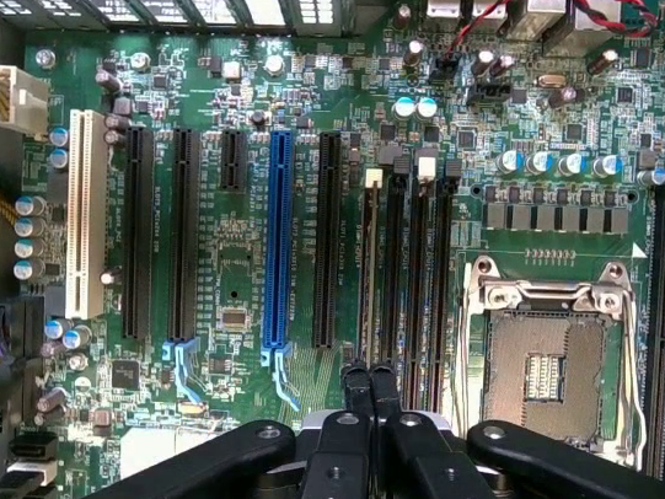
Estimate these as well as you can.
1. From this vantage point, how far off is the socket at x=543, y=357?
21 cm or so.
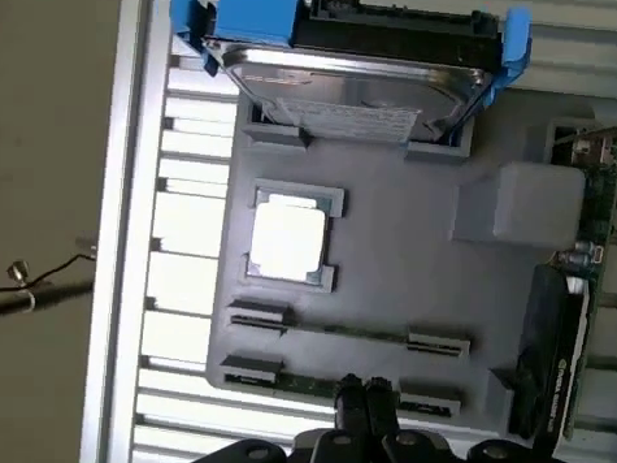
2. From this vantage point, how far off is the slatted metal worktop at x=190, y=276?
34 cm or so.
